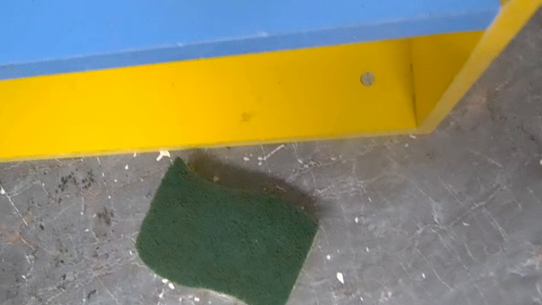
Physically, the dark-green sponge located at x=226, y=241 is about 0.11 m in length.
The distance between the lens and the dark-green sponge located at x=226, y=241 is 0.25 m.
